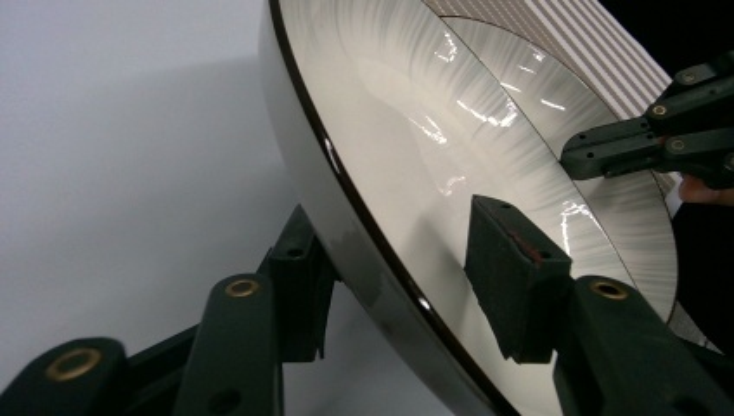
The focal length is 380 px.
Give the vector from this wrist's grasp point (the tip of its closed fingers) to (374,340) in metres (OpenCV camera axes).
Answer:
(-0.007, 0.046, 0.038)

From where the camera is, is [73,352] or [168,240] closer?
[73,352]

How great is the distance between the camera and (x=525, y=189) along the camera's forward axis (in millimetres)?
200

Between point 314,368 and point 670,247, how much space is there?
18.2 cm

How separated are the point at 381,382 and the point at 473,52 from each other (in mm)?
176

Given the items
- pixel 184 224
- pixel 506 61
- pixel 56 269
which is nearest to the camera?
pixel 56 269

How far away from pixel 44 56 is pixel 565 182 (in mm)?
243

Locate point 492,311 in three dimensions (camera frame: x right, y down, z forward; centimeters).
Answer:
(3.0, 2.5, 9.0)

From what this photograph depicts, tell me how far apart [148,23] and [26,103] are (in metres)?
0.062

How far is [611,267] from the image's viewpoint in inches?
7.31

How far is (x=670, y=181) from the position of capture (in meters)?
0.320

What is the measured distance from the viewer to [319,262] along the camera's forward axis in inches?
3.23

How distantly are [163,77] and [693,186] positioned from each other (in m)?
0.260

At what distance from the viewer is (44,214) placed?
0.122 meters

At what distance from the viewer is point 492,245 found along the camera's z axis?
0.290 feet

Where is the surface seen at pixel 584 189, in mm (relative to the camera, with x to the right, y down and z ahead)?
(118, -10, 203)

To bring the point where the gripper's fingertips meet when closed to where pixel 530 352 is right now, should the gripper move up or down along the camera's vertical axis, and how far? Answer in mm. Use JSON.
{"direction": "down", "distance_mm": 22}

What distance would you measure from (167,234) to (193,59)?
85 mm

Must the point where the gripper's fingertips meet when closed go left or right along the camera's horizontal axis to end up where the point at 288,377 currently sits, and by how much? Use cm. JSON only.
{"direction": "left", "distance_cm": 3.8}

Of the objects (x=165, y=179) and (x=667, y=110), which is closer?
(x=165, y=179)

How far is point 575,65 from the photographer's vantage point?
1.073 ft

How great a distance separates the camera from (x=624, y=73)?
36.2 centimetres

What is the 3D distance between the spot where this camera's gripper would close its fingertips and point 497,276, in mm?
36

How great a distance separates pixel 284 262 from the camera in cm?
7.3

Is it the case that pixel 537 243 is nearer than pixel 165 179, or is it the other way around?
pixel 537 243

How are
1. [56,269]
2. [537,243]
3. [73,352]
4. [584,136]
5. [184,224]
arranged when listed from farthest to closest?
[584,136] > [184,224] > [56,269] > [537,243] > [73,352]

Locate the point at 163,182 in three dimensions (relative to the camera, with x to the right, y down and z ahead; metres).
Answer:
(-0.078, -0.010, 0.143)
